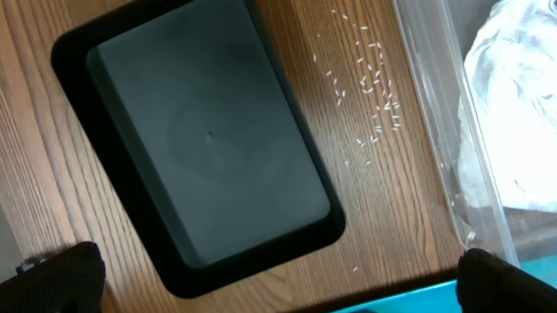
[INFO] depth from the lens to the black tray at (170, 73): 364 mm
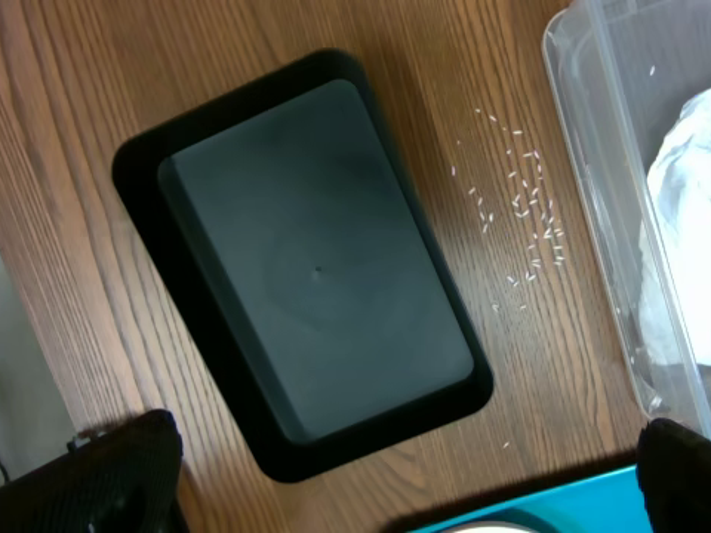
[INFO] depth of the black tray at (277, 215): 367 mm
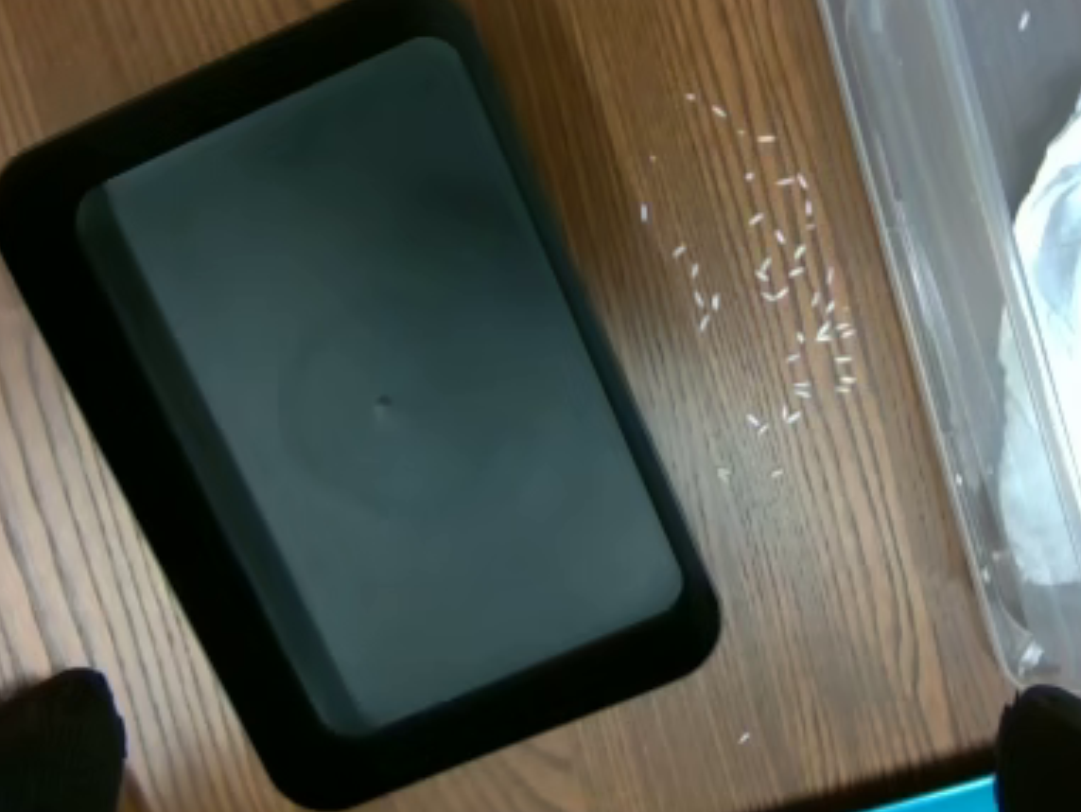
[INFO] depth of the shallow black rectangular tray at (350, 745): 392 mm
